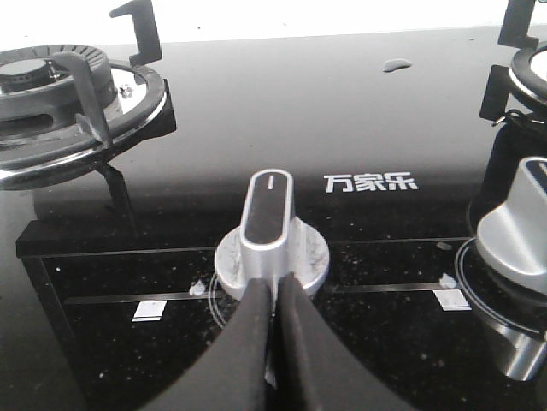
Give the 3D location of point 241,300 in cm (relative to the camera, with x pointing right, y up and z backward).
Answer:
(-0.7, -2.6, -9.7)

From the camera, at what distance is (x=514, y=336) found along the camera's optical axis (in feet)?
0.478

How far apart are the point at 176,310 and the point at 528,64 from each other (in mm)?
308

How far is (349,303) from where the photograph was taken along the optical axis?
0.161 meters

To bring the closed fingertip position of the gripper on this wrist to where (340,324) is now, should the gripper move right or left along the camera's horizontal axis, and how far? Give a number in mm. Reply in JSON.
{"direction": "right", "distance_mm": 25}

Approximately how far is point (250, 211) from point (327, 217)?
7.3 centimetres

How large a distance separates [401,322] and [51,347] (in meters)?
0.127

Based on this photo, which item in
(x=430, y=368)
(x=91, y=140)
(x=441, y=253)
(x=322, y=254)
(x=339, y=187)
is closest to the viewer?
(x=430, y=368)

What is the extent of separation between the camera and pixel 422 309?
15.7cm

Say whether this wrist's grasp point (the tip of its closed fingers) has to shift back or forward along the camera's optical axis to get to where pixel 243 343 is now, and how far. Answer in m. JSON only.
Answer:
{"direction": "back", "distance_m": 0.037}

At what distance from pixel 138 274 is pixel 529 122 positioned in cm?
25.3

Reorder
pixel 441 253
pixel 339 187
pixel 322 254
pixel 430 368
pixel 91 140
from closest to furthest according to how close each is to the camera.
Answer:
pixel 430 368
pixel 322 254
pixel 441 253
pixel 339 187
pixel 91 140

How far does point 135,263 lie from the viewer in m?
0.187

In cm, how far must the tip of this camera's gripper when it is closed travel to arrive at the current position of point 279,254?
1.6

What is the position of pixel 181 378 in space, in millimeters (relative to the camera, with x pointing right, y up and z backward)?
(-15, -30, -68)

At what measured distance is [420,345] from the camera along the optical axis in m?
0.145

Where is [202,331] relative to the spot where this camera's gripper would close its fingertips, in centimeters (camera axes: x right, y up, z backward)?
(-2.6, -1.9, -3.8)

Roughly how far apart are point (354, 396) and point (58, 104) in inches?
10.73

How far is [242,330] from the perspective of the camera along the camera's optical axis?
8.4 centimetres

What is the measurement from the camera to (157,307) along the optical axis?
0.544 ft

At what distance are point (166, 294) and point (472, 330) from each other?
4.53 inches

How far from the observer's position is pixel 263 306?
0.094 metres

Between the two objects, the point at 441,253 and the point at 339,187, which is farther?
the point at 339,187

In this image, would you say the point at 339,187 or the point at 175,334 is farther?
the point at 339,187

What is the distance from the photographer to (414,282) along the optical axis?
167mm

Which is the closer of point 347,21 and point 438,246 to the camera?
point 438,246

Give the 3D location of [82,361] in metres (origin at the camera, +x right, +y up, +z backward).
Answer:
(-0.067, -0.060, -0.148)
